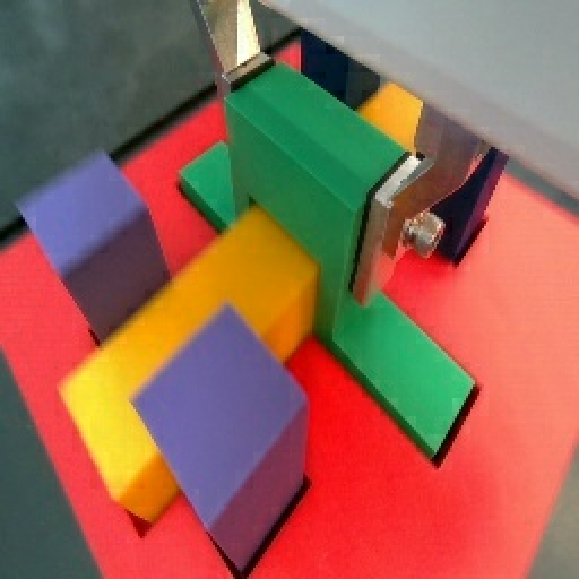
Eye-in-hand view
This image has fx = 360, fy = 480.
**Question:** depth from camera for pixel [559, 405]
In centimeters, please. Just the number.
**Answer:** 13.6

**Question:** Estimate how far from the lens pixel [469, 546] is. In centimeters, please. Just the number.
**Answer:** 11.5

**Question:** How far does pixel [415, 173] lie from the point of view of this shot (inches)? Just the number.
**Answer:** 4.1

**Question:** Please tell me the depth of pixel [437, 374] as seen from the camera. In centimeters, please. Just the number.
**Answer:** 14.2

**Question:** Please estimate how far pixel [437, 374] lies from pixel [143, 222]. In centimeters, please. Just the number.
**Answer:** 11.9

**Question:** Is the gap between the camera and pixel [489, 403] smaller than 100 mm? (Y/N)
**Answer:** N

